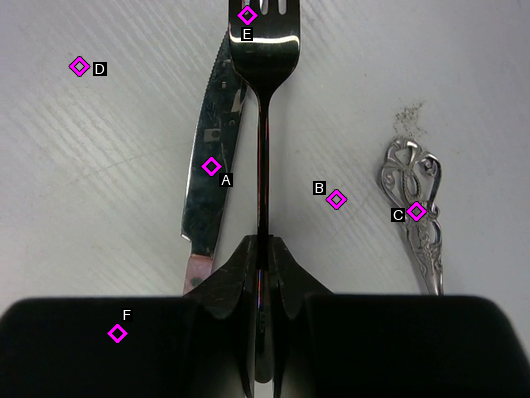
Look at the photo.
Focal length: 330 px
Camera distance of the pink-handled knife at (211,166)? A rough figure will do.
~0.14 m
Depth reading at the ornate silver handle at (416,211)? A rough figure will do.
~0.15 m
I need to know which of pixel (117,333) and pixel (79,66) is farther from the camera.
Pixel (79,66)
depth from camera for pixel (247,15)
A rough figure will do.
~0.11 m
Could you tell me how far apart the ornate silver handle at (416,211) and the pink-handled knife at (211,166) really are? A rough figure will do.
~0.09 m
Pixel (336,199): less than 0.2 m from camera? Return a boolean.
True
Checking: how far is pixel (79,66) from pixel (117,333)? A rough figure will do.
~0.13 m
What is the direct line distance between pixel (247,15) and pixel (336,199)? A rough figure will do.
~0.08 m
